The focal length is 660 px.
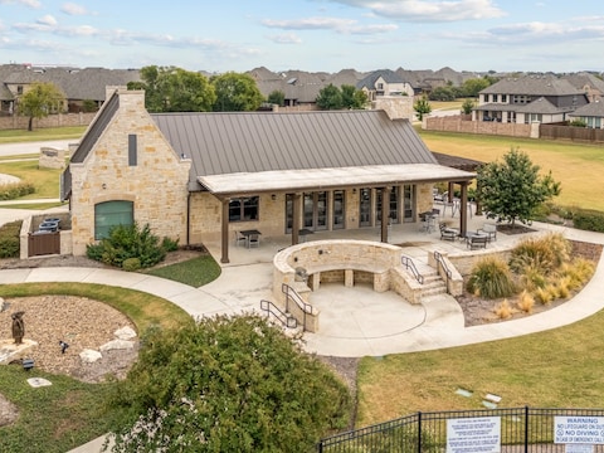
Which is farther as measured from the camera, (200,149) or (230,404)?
(200,149)

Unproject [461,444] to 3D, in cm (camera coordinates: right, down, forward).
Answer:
(292, 400, 1205)

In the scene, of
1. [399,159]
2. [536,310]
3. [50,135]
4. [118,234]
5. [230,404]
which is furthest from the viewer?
[50,135]

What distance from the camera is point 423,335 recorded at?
20.5 m

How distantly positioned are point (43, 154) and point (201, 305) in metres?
38.2

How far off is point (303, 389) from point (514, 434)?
19.0 feet

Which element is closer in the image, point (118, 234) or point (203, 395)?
point (203, 395)

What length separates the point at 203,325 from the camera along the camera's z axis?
1206 centimetres

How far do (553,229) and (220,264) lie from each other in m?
17.5

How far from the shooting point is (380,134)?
115ft

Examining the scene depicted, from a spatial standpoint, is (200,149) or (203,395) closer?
(203,395)

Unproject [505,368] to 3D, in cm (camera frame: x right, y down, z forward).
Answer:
(557, 388, 1800)

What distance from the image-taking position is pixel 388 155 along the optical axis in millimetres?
33762

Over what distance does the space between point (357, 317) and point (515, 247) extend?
924 cm

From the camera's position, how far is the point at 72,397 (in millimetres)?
15558

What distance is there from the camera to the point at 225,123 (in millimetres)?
33248

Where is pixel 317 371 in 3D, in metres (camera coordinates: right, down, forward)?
(0.29, 2.70, 12.29)

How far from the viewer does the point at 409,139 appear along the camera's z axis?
3501 cm

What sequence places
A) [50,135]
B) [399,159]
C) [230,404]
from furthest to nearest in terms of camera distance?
[50,135] > [399,159] > [230,404]

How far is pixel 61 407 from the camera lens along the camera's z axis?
1499 cm

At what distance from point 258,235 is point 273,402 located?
19119mm

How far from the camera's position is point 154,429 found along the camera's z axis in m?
11.8

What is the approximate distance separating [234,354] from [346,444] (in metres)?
3.66
